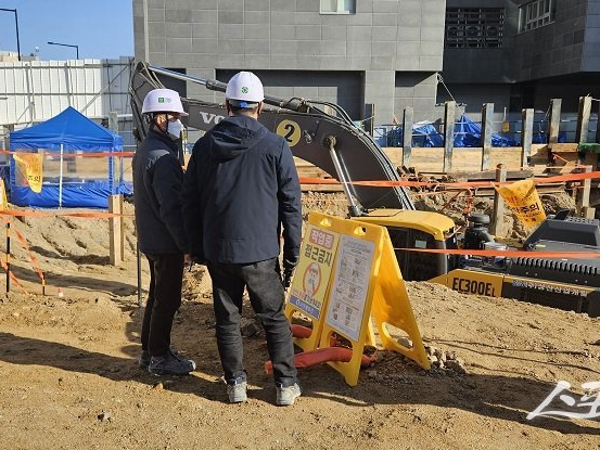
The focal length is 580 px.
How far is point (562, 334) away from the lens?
17.6 feet

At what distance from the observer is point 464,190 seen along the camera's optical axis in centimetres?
1591

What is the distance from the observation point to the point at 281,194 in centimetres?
335

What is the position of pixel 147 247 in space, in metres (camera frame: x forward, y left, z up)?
(3.85, 1.02, -0.15)

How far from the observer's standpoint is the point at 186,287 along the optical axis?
23.8ft

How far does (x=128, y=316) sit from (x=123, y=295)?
311 cm

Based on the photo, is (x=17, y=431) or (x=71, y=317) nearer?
(x=17, y=431)

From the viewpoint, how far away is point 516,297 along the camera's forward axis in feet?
23.2

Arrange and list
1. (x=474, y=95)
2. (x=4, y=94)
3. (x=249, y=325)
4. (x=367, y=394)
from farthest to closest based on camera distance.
(x=474, y=95) > (x=4, y=94) > (x=249, y=325) > (x=367, y=394)

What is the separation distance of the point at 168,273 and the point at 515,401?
2.38 m

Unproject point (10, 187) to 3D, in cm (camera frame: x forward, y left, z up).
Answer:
(1642, 834, 109)

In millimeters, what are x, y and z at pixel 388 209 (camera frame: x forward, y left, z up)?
(7935, -1201, 206)

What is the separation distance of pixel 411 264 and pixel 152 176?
185 inches

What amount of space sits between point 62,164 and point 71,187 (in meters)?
0.68

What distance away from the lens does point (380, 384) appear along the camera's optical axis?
3.87 meters

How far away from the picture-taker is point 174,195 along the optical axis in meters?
3.64

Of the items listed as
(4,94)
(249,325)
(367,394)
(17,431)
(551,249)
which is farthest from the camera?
(4,94)

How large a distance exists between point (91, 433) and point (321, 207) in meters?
13.8

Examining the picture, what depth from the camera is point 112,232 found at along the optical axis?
11457 mm

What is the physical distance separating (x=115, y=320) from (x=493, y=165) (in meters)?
14.9

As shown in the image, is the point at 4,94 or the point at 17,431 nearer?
the point at 17,431

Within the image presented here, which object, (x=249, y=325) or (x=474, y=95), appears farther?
(x=474, y=95)

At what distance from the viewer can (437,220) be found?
24.6 ft
